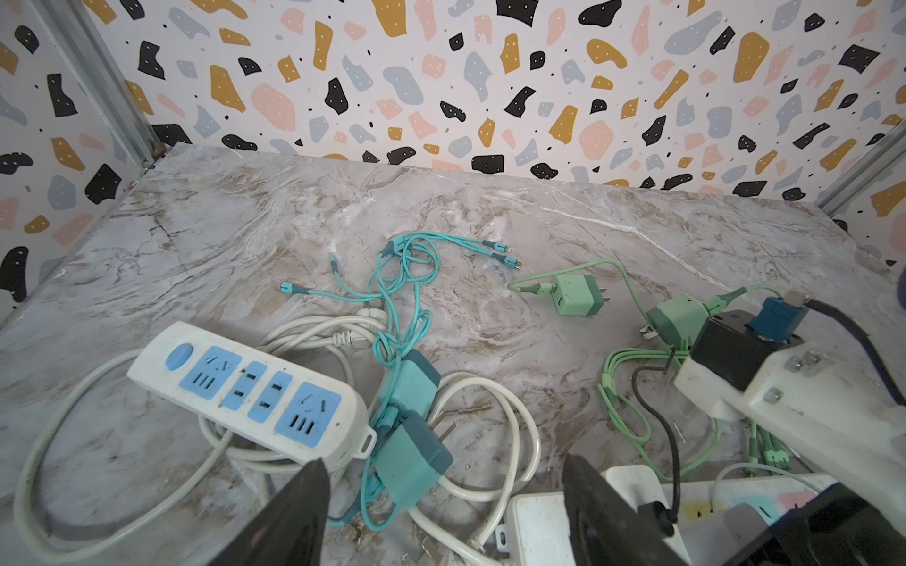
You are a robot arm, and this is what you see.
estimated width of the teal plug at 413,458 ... 4.4 centimeters
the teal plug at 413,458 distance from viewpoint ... 21.7 centimeters
